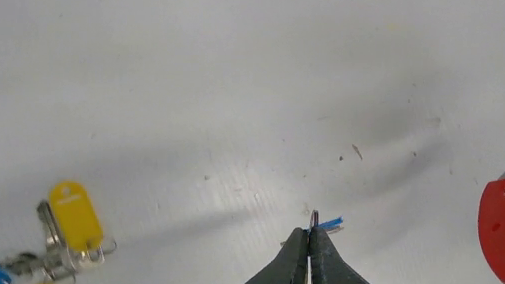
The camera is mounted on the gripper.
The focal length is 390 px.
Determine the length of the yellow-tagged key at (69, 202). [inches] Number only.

1.9

